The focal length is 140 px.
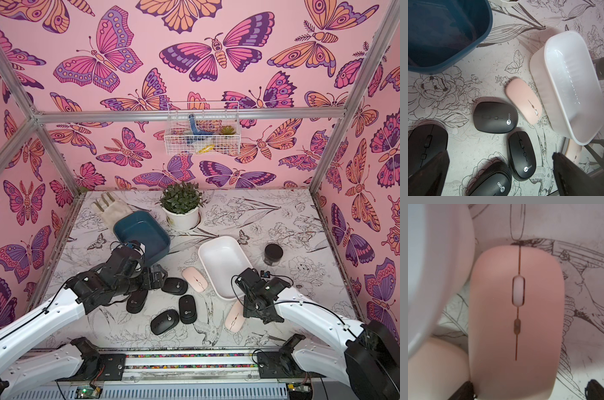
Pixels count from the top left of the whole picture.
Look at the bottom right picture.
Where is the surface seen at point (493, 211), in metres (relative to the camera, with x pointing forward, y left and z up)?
(0.089, 0.006, 0.050)

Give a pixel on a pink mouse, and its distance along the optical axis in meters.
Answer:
(516, 324), 0.085 meters

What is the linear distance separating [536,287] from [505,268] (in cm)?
2.0

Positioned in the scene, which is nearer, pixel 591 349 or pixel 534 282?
pixel 534 282

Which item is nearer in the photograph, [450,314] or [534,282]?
[534,282]

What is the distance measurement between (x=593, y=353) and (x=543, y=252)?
3.40 inches

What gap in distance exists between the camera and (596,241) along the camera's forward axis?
89mm

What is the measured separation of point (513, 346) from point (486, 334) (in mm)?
18

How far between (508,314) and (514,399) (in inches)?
2.04

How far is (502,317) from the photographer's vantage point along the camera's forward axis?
0.282ft

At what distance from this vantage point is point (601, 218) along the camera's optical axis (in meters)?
0.086

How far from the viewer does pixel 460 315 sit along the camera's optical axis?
10.7 cm

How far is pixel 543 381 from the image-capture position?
0.286ft

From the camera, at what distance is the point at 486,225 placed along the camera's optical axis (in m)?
0.091

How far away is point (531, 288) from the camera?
0.270 ft

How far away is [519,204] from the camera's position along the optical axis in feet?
0.289

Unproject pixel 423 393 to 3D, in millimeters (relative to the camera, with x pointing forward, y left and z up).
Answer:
(98, 51, -54)
